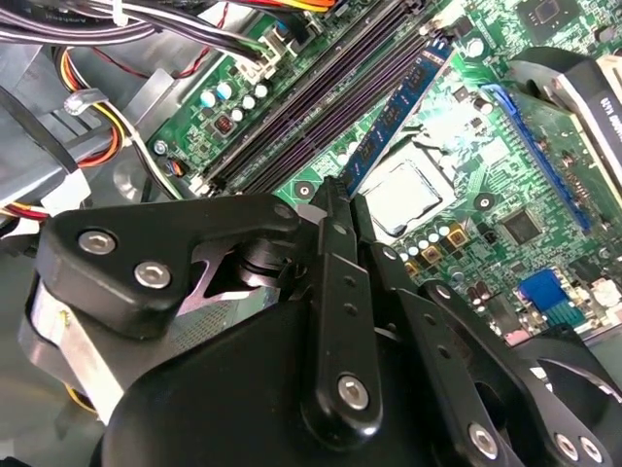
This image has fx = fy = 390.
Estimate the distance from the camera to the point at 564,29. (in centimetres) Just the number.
17.9
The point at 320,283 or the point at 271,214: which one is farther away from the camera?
point at 271,214
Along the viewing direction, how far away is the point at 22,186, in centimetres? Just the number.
13.8
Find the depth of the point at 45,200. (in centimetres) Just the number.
14.6
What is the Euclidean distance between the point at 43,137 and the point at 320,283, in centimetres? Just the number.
13.4
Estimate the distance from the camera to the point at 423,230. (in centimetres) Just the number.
23.5
